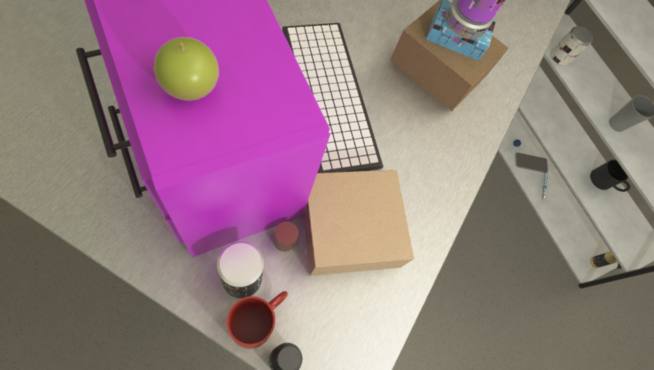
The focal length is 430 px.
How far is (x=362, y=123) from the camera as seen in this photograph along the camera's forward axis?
2.833 ft

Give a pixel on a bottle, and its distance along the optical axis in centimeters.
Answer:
(285,358), 56.1 centimeters

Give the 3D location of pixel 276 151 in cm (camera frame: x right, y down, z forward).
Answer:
(-5.7, -3.8, 49.0)

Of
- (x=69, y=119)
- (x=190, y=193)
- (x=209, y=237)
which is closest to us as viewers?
(x=190, y=193)

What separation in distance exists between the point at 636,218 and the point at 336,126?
1.285 metres

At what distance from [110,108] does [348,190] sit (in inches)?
16.48

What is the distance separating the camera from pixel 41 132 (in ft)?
2.520

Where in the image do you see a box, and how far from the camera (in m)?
[356,223], 0.721 m

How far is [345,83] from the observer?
0.894 m

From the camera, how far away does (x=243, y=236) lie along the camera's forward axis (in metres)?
0.741

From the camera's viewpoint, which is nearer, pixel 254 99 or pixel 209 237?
pixel 254 99

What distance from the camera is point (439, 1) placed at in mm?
920

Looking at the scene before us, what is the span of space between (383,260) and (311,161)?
23.9 cm

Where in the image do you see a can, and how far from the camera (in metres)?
(241, 269), 0.613 metres

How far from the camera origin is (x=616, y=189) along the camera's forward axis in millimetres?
1531

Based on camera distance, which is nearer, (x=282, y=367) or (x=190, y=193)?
(x=190, y=193)

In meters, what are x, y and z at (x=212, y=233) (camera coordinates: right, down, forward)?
(-0.175, 0.075, 0.659)

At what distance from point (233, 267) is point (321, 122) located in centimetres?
24.9

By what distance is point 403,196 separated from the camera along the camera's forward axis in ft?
2.741

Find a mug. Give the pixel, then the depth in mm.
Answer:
(253, 320), 701 mm

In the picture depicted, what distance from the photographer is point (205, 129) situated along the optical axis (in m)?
0.487
